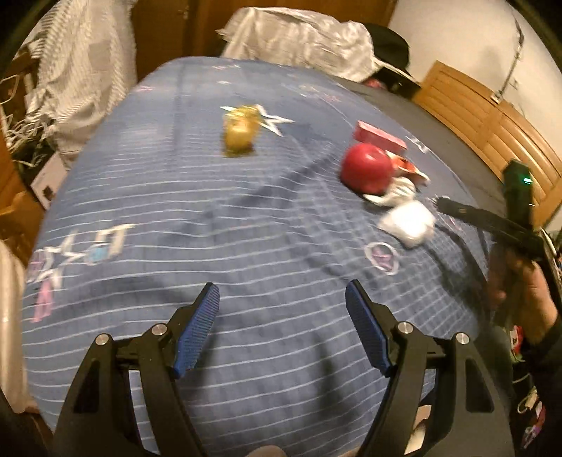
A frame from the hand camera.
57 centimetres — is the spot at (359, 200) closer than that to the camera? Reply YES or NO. YES
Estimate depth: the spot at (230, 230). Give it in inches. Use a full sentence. The estimated depth of the spot at (230, 230) from the camera is 7.5 inches.
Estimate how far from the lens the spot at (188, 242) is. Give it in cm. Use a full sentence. Measured from the camera, the spot at (188, 242) is 17.3 centimetres away.
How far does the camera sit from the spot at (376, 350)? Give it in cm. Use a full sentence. From the lens, the spot at (376, 350) is about 6.6 centimetres away.
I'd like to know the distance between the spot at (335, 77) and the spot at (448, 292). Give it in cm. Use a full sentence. The segment joining the spot at (335, 77) and the spot at (448, 292) has a length of 132.2 centimetres.
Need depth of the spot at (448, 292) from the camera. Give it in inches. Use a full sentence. The camera sees the spot at (448, 292) at a depth of 8.1 inches.
